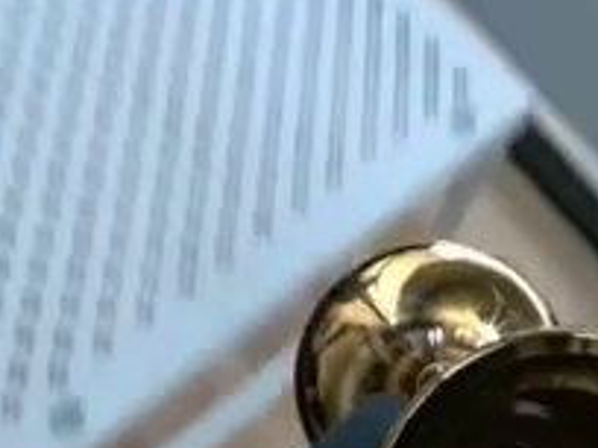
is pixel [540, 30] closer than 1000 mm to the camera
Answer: no
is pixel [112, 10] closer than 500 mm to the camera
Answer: yes
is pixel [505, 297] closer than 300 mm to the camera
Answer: yes
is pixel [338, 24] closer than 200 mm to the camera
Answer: no
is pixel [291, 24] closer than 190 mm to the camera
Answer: no
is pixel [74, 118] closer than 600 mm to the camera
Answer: yes
